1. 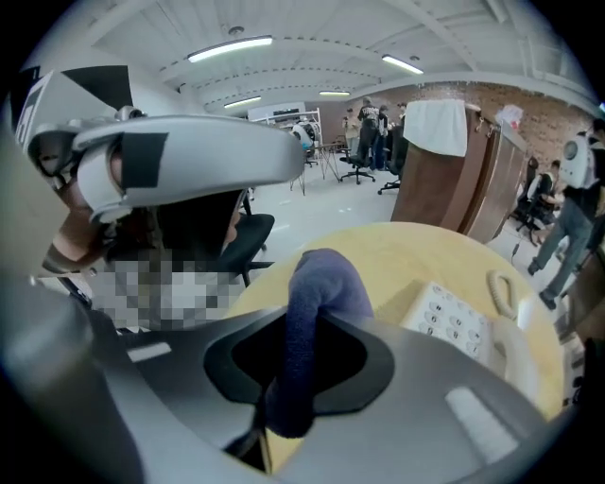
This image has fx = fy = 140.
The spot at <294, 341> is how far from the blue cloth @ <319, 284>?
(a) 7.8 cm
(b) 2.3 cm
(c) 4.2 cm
c
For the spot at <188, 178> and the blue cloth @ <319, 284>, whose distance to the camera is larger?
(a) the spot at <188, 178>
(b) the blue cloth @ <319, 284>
b
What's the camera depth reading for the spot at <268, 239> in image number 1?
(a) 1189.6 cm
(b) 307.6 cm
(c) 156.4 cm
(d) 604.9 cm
c
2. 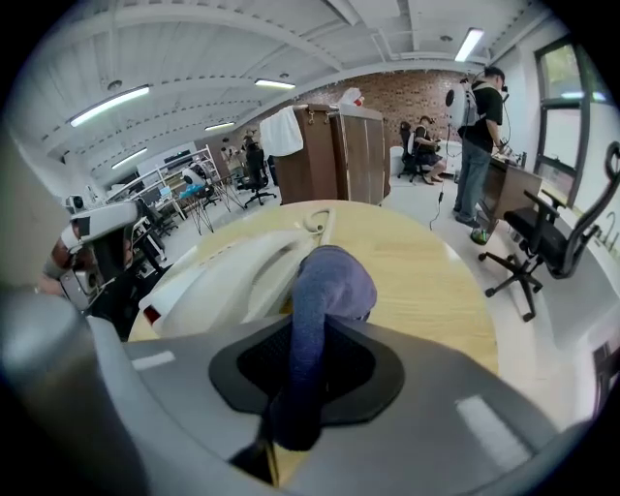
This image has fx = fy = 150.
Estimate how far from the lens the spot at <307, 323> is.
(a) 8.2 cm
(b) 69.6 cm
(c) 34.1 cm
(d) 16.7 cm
a
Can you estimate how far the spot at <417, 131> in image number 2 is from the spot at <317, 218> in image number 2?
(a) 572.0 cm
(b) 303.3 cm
b
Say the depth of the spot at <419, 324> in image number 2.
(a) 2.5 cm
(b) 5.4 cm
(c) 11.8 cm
c
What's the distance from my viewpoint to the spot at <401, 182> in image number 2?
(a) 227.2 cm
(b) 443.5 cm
a
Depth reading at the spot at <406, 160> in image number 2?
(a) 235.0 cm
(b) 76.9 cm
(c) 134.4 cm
a
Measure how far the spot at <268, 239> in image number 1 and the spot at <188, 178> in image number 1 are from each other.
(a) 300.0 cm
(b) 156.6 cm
b
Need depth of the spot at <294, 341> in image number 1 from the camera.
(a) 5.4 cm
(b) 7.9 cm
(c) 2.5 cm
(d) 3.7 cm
b
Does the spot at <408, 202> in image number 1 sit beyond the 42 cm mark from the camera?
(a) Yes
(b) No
a
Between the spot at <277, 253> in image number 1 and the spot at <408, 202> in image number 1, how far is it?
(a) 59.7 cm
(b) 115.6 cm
b
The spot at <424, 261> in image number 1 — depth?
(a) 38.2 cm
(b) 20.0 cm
b
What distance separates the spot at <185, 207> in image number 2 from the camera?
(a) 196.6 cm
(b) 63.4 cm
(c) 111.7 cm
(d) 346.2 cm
d
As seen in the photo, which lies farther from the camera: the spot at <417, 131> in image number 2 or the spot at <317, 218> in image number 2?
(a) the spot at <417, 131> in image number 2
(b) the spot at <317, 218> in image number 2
a
